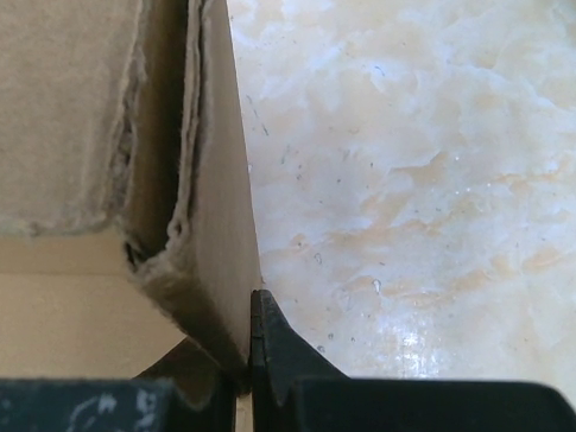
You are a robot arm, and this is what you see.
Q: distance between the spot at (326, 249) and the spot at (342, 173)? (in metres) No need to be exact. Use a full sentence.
From the spot at (326, 249) to the spot at (342, 173) it is 0.04 metres.

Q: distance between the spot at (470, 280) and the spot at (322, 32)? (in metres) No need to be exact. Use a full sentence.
From the spot at (470, 280) to the spot at (322, 32) it is 0.14 metres.

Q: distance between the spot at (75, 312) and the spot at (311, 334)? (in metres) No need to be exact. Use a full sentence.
From the spot at (75, 312) to the spot at (311, 334) it is 0.11 metres.

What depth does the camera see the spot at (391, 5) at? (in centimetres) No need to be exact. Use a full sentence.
Seen from the camera, the spot at (391, 5) lies at a depth of 25 centimetres.

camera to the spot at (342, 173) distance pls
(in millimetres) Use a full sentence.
The spot at (342, 173) sits 231 millimetres from the camera.

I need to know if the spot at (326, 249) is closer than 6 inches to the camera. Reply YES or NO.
NO.

